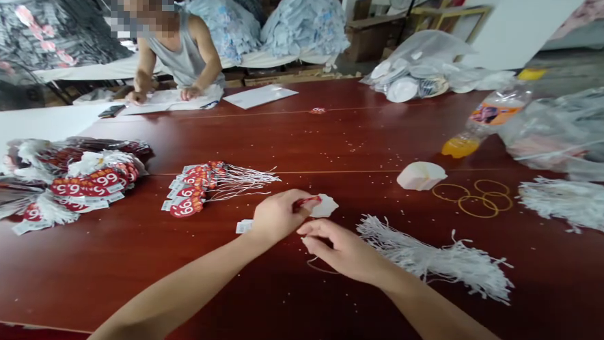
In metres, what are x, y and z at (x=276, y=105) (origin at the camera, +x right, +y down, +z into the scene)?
(-0.131, -0.384, 1.005)

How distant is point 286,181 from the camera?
0.560 metres

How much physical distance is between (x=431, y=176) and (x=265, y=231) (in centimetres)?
38.6

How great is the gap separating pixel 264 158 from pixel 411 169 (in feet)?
1.226

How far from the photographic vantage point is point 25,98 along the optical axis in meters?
1.356

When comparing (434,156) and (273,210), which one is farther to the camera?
(434,156)

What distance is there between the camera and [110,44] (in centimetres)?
229.1

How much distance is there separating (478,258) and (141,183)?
802 mm

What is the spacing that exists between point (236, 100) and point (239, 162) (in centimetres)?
62.6

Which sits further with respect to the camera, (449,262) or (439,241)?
(439,241)

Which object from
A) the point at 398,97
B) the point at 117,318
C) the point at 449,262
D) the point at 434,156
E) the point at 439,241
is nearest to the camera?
the point at 117,318

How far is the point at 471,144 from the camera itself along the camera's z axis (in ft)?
2.113

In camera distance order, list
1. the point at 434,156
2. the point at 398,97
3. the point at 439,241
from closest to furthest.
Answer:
the point at 439,241, the point at 434,156, the point at 398,97

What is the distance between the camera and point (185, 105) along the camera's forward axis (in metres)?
1.003

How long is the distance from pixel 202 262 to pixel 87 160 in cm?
55.6

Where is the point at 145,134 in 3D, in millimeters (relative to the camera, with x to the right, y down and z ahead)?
(-693, -212, 844)

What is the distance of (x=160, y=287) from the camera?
228 mm

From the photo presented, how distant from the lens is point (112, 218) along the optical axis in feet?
1.483

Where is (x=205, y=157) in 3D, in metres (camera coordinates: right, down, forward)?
(-0.324, -0.054, 0.666)

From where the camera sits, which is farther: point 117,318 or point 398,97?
point 398,97

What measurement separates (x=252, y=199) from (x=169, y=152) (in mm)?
444

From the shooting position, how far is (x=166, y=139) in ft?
2.605

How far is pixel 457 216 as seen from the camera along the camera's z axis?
1.640 feet
